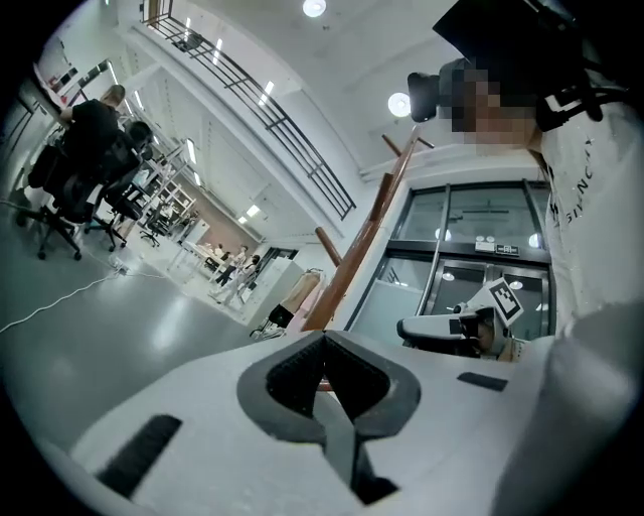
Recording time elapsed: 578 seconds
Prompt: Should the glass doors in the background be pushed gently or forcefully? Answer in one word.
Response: Gently

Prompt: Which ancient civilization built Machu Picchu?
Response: The Inca

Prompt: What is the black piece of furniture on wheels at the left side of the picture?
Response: An office chair

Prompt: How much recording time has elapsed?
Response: 578 seconds

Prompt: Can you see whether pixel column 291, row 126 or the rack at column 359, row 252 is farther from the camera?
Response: My answer is pixel column 291, row 126.

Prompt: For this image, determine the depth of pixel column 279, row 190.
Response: The camera is 2.9 m from pixel column 279, row 190.

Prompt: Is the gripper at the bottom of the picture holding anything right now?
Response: I can't see it clearly holding anything.

